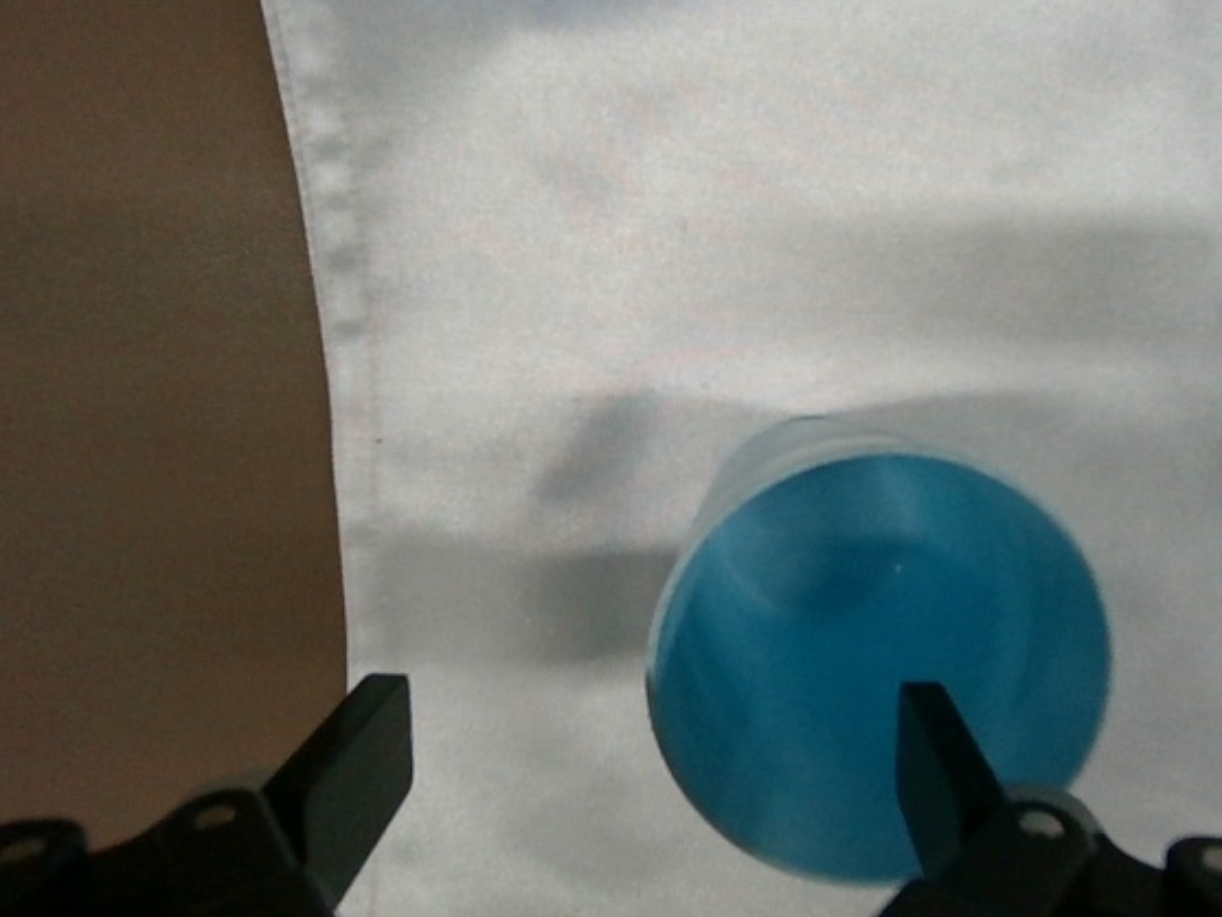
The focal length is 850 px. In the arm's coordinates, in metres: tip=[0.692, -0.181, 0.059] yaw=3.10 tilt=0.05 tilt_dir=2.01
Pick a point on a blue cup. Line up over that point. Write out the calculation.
Blue cup: at (856, 564)
Going straight down, the gripper lands at: (655, 721)
Error right in the picture ≈ 0.048 m
Error up in the picture ≈ 0.014 m
Picture right, in the arm's axes = (cos(yaw), sin(yaw)) = (cos(3.10), sin(3.10)) = (-0.999, 0.042)
Picture up, in the arm's axes = (-sin(yaw), cos(yaw)) = (-0.042, -0.999)
Move = error right * picture right + error up * picture up = 0.048 * (-0.999, 0.042) + 0.014 * (-0.042, -0.999) = (-0.049, -0.012) m
Goal = tip + move = (0.692, -0.181) + (-0.049, -0.012) = (0.643, -0.193) m
Length of the move = sqrt((-0.049)^2 + (-0.012)^2) = 0.050 m
Lined up already (within 0.02 m)? 0.050 >= 0.02, so no
